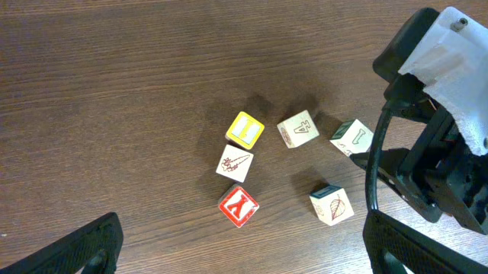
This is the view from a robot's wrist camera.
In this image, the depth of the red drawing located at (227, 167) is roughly 9.7 in.
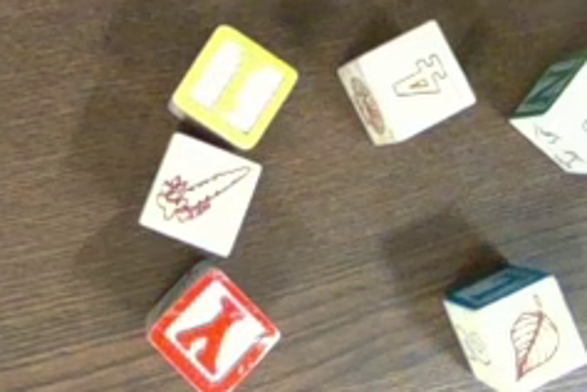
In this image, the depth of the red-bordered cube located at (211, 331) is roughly 9.6 in.
